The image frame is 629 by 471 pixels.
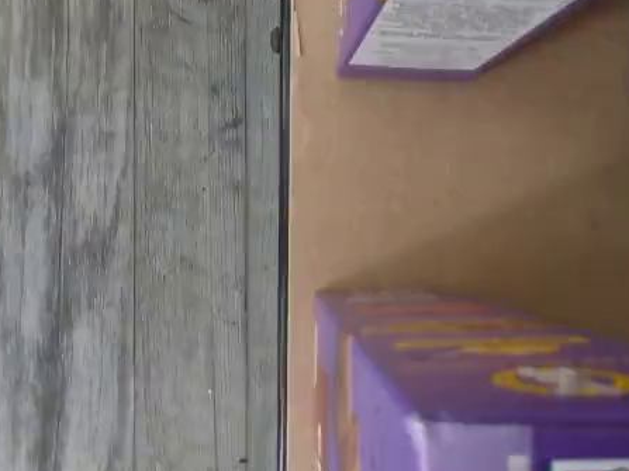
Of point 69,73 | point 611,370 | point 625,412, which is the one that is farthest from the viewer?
point 69,73

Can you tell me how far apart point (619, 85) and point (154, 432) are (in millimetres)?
229

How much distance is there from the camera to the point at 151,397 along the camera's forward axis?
0.36 m

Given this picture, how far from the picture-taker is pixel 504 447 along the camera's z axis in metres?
0.10

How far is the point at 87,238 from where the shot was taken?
0.36m

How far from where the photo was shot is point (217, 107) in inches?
14.15

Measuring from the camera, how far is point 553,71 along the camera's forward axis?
0.30 metres

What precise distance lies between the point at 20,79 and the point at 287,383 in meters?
0.17

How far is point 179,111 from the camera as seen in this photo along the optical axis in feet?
1.18

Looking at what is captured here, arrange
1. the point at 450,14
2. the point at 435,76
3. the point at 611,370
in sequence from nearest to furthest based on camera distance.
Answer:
1. the point at 611,370
2. the point at 450,14
3. the point at 435,76

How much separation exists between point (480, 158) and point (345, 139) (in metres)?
0.05

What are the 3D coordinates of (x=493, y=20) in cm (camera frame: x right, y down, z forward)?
(4.4, -5.3, 21.1)

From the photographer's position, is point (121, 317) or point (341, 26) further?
point (121, 317)

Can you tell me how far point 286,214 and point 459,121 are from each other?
0.227 feet

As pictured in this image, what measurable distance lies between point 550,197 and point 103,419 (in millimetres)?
202

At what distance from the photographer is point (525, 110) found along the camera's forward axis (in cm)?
29.8

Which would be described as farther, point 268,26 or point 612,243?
point 268,26

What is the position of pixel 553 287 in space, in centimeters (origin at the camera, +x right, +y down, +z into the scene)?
(8.4, 1.8, 30.1)

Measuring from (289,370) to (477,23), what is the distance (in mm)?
141

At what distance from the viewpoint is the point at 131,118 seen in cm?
35.7

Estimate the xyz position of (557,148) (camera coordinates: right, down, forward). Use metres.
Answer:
(0.086, -0.031, 0.299)

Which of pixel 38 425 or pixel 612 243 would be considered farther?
pixel 38 425

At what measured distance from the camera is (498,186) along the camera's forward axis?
0.30 metres
